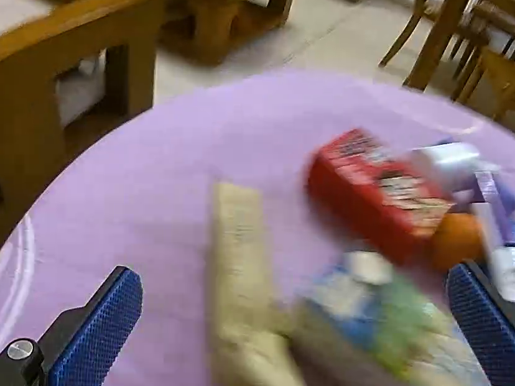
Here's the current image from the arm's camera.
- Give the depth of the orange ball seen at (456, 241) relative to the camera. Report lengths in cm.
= 21.5
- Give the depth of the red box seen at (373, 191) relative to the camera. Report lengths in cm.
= 22.1
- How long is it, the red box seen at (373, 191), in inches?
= 3.4
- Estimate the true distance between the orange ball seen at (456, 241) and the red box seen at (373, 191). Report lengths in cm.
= 6.1
